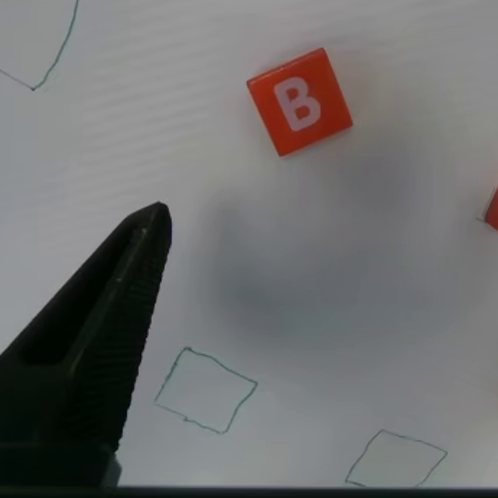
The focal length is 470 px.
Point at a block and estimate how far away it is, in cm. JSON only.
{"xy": [296, 94], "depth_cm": 16.4}
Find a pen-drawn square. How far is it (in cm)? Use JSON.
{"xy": [204, 394], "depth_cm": 22.5}
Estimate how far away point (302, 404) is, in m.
0.231
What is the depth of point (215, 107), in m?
0.179
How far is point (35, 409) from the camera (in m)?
0.068
